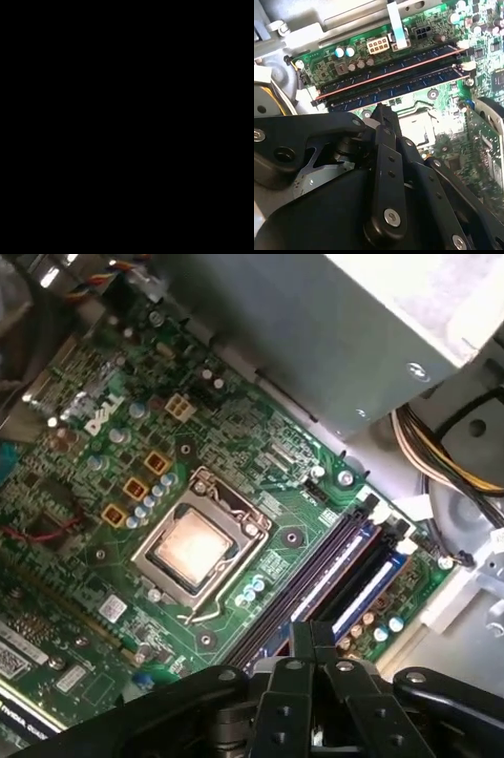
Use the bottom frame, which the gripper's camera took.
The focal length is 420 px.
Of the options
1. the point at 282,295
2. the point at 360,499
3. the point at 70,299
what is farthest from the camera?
the point at 360,499

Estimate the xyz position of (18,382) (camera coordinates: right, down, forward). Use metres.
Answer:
(-0.095, -0.050, 0.175)

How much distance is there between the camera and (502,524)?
0.213 m

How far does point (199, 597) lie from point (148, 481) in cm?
6.9

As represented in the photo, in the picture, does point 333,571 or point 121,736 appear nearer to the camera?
point 121,736

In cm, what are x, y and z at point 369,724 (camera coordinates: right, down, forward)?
(2.4, 4.4, 8.2)

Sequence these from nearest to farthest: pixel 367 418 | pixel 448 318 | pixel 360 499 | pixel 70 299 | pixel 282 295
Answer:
pixel 448 318 < pixel 282 295 < pixel 367 418 < pixel 70 299 < pixel 360 499

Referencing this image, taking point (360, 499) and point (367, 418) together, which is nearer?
point (367, 418)

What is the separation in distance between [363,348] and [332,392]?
57mm

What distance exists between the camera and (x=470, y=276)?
0.079m

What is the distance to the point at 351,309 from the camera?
0.093m

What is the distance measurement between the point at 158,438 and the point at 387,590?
15.1cm

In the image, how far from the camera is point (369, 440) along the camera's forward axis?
0.758 feet

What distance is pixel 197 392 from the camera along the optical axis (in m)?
0.222

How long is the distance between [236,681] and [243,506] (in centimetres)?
12.8

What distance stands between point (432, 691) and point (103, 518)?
18.3 cm

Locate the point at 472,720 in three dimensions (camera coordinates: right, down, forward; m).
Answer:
(0.048, 0.047, 0.087)

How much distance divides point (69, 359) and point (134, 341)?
0.121ft

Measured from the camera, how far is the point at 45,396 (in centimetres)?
23.1

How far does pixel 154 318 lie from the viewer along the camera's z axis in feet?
0.733

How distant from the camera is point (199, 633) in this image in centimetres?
23.3

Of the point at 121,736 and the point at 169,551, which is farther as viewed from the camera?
the point at 169,551

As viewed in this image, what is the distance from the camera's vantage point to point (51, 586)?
0.237 m
